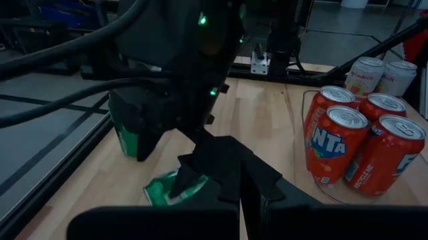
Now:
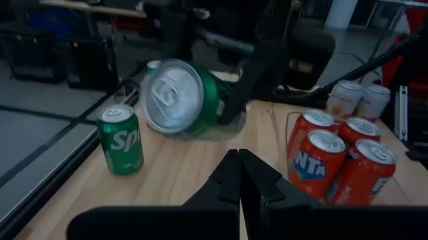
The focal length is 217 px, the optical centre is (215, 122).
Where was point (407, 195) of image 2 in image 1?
out of view
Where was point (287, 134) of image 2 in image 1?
[303, 114]
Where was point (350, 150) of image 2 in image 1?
[372, 126]
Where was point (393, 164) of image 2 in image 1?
[422, 139]
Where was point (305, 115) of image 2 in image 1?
[323, 92]
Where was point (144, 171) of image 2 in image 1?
[157, 152]
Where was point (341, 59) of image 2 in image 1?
[358, 41]
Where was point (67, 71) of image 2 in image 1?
[80, 62]
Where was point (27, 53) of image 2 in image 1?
[41, 45]
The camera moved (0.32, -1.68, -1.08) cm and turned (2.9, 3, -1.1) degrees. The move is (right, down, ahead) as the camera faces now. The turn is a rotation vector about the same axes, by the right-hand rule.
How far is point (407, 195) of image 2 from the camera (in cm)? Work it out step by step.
Match in image 1: out of view, so can't triangulate
Estimated depth ≈ 41.7 cm
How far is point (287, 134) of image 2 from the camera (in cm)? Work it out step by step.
Match in image 1: (303, 114)
Lens distortion: small
Corrected for the turn = (303, 114) rotated by (-2.9, -3, 1.1) degrees = (290, 127)
Shift in y = 127 − 134 = -7 px, too small to triangulate
Estimated depth ≈ 55.1 cm
